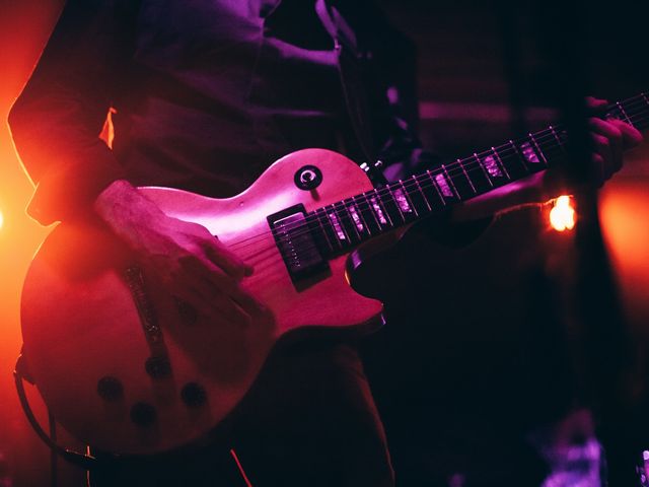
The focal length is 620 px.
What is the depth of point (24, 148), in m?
0.75
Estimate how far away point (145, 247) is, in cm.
68.9
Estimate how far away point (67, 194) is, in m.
0.72
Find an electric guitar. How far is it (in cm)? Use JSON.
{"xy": [300, 282], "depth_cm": 73.3}
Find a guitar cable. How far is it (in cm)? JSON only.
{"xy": [39, 429], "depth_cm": 70.8}
